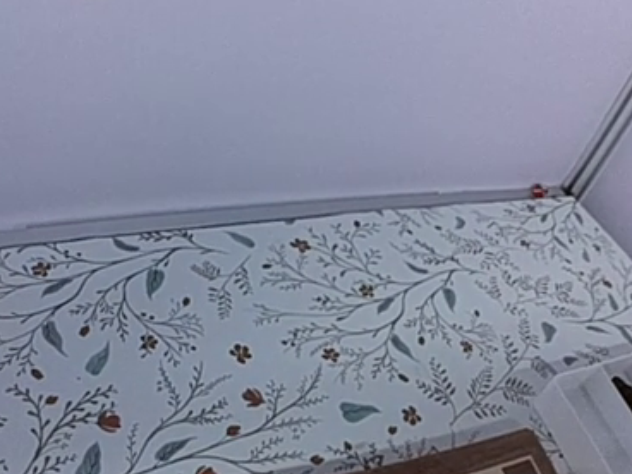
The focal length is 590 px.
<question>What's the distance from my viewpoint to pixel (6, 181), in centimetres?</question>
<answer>43.8</answer>
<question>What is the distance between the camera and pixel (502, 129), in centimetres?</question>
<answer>70.5</answer>
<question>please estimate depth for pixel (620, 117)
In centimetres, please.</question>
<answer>78.5</answer>
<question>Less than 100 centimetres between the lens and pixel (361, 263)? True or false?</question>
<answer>True</answer>
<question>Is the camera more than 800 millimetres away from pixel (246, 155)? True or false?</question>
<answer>False</answer>
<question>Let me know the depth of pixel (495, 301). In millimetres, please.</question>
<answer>583</answer>
